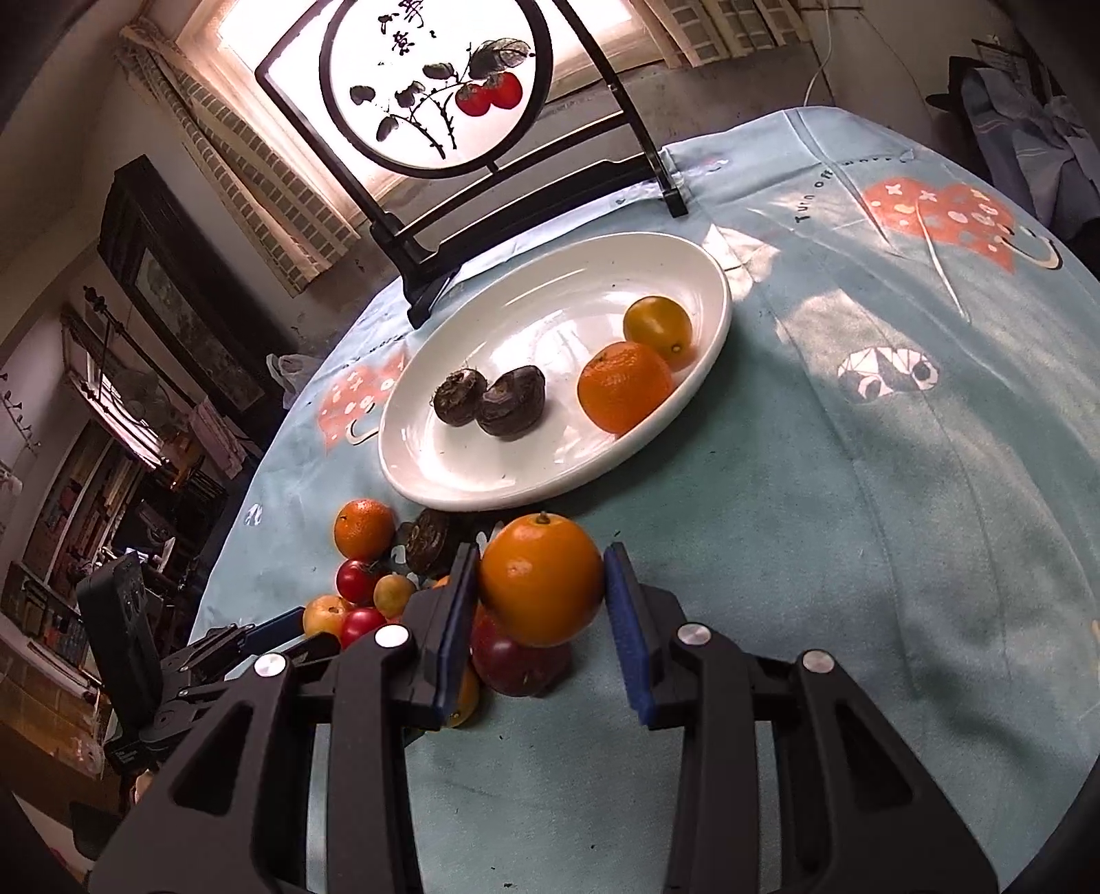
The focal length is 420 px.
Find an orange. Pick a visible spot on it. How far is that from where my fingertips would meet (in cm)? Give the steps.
Where the fingertips would meet: at (548, 565), depth ≈ 12.9 cm
Orange: at (544, 585), depth ≈ 10.5 cm
Ahead = object depth - fingertip depth = 10.5 - 12.9 = -2.4 cm
Right of the fingertips ≈ -0.1 cm
Down from the fingertips ≈ -0.1 cm
Distance = √(ahead² + right² + down²) = √((-2.4)² + (-0.1)² + (-0.1)²) = 2.4 cm
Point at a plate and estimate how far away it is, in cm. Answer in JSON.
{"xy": [551, 324], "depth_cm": 32.4}
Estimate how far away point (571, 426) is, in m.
0.24
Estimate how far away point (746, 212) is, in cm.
28.1
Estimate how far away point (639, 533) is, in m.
0.18
